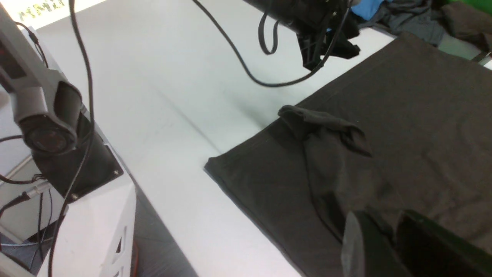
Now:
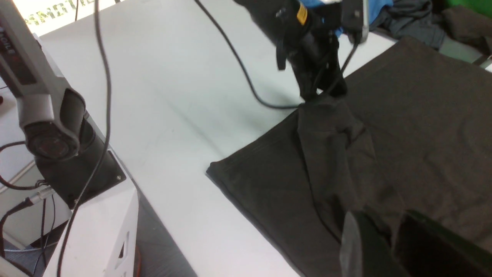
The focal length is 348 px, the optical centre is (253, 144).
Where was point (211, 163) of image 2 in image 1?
[209, 158]
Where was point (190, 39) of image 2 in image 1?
[188, 33]
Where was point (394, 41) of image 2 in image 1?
[393, 37]
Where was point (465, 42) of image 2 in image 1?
[464, 38]
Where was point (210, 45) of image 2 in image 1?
[208, 40]
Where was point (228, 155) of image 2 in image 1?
[226, 150]
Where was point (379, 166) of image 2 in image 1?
[377, 162]
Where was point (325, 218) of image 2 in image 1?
[323, 214]
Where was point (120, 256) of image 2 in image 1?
[118, 251]
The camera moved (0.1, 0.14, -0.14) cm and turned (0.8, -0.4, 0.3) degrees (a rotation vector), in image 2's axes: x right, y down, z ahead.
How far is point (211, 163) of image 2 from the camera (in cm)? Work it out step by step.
Match in image 1: (209, 158)
Lens distortion: small
With the camera's turn undone = (209, 158) rotated by (-0.8, 0.4, -0.3) degrees = (212, 163)
Shift in x = 212 - 211 = 1 px, too small to triangulate
Depth: about 55.8 cm
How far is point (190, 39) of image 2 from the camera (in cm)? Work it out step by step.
Match in image 1: (188, 33)
Lens distortion: small
With the camera's turn undone = (188, 33) rotated by (-0.8, 0.4, -0.3) degrees = (190, 39)
Shift in x = 190 - 190 = 0 px, too small to triangulate
Depth: about 82.8 cm
